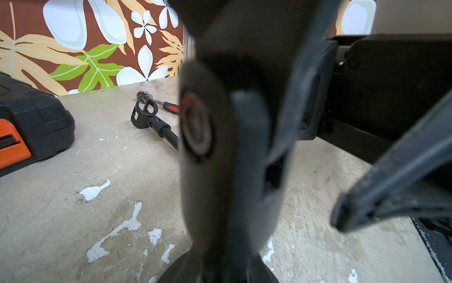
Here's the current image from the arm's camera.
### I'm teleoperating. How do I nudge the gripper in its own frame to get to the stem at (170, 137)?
8.8 cm to the left; 2.7 cm down; 17.2 cm forward

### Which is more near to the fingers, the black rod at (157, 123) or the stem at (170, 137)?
The stem

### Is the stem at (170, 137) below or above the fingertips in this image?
Above

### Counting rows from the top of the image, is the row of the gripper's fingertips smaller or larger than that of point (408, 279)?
Smaller

